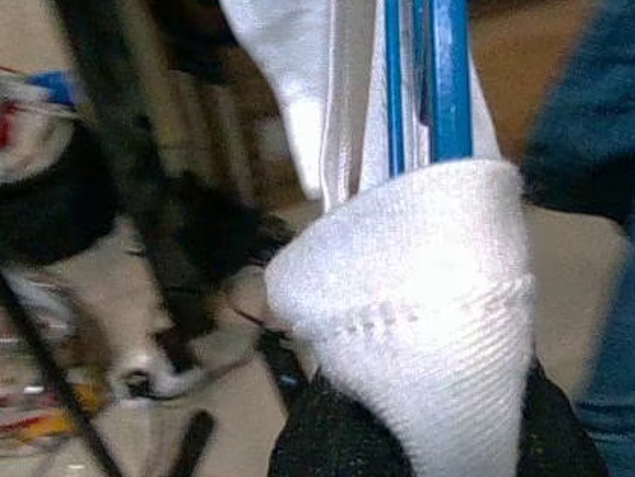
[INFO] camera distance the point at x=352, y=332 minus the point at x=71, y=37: -80.5 centimeters
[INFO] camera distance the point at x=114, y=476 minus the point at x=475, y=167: 73.3 centimeters
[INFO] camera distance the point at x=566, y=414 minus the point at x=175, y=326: -107.0 centimeters
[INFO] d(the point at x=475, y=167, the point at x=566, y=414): 3.1 centimeters
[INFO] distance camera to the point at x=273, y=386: 110.6 centimeters
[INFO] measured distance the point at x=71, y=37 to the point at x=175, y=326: 51.9 centimeters
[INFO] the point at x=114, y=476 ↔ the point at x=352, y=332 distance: 82.8 centimeters
